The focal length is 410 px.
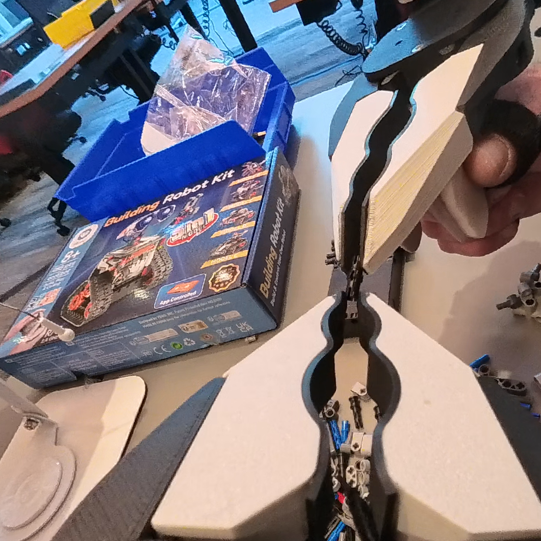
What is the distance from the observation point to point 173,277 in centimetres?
41.9

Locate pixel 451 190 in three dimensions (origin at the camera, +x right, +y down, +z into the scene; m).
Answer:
(0.070, -0.030, 0.155)

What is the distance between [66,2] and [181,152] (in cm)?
389.4

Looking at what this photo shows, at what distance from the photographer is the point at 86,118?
5162 mm

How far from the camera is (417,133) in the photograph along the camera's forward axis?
0.15 m

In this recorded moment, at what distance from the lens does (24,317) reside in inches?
20.69

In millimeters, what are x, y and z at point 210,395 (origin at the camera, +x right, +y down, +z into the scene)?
(-12, 28, 91)

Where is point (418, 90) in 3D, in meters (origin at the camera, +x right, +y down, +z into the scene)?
(0.062, -0.072, 0.174)

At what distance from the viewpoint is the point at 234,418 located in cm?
8.3

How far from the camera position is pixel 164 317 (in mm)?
398

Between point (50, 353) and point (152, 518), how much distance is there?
449 millimetres

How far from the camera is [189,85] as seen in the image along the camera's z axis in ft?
2.17

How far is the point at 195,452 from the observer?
7.6 cm

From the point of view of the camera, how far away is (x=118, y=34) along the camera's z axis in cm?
279.0

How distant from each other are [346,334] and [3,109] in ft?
8.22
